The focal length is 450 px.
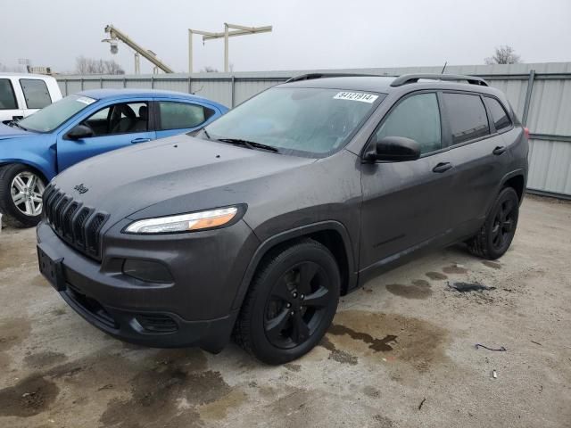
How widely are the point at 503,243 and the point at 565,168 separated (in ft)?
15.5

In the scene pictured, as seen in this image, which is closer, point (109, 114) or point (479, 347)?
point (479, 347)

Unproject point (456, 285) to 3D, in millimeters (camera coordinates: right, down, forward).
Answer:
(1570, 660, 4172)

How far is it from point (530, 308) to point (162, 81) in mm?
15708

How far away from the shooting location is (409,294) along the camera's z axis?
12.9 ft

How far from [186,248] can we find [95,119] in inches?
170

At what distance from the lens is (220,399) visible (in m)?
2.49

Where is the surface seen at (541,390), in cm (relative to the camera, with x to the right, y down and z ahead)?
(152, 106, 271)

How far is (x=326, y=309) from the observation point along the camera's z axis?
2908 mm

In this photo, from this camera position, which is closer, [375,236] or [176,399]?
[176,399]

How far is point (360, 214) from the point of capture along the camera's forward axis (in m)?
2.92

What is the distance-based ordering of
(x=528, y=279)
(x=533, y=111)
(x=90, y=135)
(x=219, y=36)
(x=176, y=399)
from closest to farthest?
(x=176, y=399) < (x=528, y=279) < (x=90, y=135) < (x=533, y=111) < (x=219, y=36)

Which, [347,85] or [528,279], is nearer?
[347,85]

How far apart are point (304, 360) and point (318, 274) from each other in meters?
0.57

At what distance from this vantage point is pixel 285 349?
2748 millimetres

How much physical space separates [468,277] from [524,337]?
1.10m

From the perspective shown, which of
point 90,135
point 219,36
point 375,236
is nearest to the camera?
point 375,236

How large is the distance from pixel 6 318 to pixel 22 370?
0.77 meters

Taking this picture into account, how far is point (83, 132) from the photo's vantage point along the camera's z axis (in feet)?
17.5

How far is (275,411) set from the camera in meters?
2.42

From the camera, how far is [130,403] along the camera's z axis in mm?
2432

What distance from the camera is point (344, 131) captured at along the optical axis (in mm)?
3041

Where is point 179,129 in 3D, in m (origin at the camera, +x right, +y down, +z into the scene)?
(-1.44, -1.15, 6.16)
